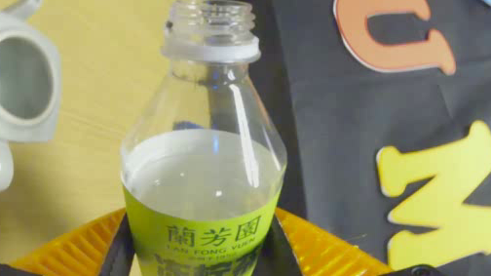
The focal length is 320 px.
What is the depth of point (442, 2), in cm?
61.0
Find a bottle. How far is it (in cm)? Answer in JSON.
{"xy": [201, 145], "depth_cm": 9.4}
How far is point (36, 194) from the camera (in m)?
0.167
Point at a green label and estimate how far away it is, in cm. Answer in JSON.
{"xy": [197, 253], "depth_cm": 10.0}
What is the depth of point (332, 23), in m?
0.680
